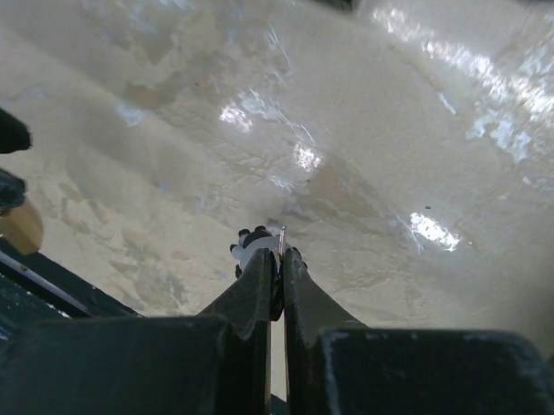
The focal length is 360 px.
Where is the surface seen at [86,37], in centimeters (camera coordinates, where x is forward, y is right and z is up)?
(20.7, -10.9, 9.7)

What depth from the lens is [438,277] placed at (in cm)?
19.7

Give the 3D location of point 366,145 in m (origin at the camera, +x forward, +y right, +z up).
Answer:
(0.184, 0.046, 0.032)

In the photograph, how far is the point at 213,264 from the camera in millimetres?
236

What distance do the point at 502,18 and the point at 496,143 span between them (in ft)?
0.175

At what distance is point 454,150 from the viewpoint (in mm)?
174

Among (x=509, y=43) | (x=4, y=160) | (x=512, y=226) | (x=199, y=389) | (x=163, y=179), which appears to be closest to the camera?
(x=199, y=389)

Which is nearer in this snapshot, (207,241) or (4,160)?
(207,241)

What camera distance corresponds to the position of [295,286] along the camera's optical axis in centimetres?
10.0

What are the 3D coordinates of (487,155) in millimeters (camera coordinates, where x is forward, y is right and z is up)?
(170, 101, 25)

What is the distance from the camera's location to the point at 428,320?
0.681ft

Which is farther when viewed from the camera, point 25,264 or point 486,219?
point 25,264

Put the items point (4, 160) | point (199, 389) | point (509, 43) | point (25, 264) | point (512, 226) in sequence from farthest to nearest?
1. point (25, 264)
2. point (4, 160)
3. point (512, 226)
4. point (509, 43)
5. point (199, 389)

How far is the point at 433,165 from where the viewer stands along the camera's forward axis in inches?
7.03

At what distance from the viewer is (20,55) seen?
8.76 inches

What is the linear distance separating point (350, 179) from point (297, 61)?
0.066 meters

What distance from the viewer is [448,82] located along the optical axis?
16.5 centimetres

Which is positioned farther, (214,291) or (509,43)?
(214,291)

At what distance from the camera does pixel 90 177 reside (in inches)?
9.44

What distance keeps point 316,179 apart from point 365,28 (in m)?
0.077

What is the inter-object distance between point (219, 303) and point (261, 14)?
0.148 meters

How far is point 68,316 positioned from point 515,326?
1.051 feet

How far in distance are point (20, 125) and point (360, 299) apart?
0.635ft
